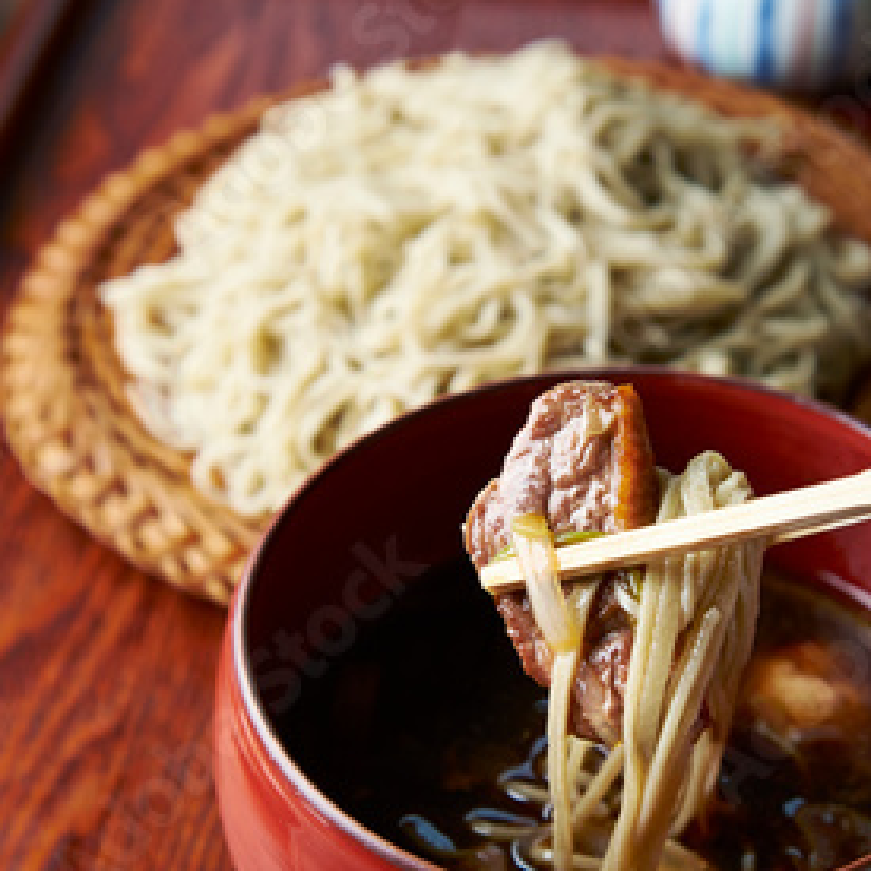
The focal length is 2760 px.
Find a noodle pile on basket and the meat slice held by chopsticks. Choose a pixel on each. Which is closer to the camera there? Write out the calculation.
Noodle pile on basket: at (476, 258), depth ≈ 62.9 cm
Meat slice held by chopsticks: at (574, 498), depth ≈ 45.0 cm
Compare the depths: 45.0 < 62.9
Closer to the camera: meat slice held by chopsticks
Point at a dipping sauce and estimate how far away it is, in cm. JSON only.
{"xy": [777, 771], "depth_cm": 48.9}
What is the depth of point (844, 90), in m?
0.77
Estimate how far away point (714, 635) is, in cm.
45.5
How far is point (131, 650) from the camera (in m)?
0.58
